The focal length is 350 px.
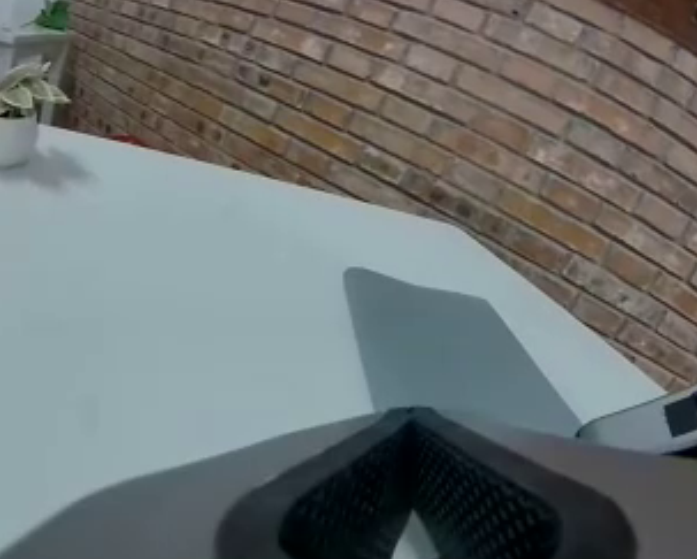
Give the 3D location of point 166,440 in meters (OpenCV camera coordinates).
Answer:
(-0.076, 0.067, 0.136)

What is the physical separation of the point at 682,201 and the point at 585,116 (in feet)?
0.826

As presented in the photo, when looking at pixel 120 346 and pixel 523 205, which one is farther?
pixel 523 205

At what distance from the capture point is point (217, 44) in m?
0.779

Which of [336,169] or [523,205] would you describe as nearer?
[523,205]

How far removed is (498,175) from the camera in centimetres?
59.9

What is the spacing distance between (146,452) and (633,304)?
0.764 meters

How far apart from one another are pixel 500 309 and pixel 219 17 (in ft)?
3.186

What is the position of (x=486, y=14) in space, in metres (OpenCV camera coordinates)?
(0.252, -0.503, 0.512)

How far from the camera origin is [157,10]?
2.759 ft

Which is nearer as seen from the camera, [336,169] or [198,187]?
[198,187]

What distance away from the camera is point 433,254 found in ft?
1.497

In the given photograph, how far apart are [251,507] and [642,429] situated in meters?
0.203

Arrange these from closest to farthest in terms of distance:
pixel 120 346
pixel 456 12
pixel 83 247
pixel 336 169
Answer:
pixel 120 346, pixel 83 247, pixel 456 12, pixel 336 169

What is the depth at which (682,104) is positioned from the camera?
40.7 cm

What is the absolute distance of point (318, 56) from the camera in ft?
2.222

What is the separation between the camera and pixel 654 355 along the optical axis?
0.557 meters

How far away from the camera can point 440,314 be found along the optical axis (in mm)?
319

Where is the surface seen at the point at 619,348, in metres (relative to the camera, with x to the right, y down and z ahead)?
(0.547, 0.160, 0.587)

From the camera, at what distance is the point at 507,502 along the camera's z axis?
0.068 metres

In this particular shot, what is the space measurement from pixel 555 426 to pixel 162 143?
113.2cm

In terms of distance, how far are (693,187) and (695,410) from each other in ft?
1.967

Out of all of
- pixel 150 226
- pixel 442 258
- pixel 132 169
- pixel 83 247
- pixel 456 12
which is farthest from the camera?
pixel 456 12
